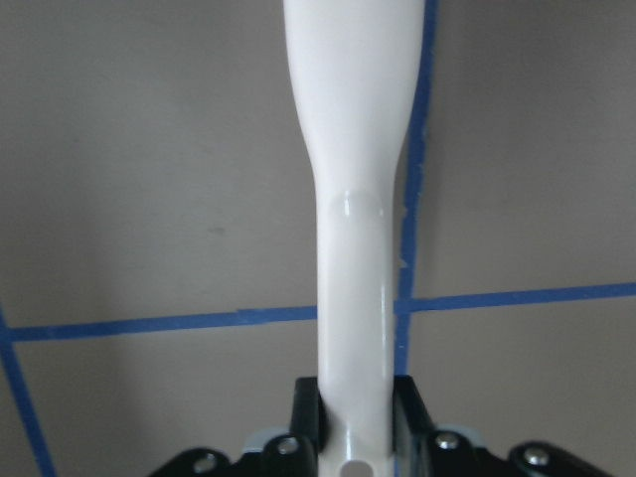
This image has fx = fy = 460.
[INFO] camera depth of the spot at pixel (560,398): 32.3 centimeters
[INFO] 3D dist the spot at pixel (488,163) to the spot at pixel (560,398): 18.7 centimeters
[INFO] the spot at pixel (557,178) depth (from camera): 25.9 centimeters
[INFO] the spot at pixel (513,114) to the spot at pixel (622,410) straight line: 24.3 centimeters
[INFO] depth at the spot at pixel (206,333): 27.7 centimeters
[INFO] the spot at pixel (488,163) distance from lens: 25.2 centimeters
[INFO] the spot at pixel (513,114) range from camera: 24.3 centimeters
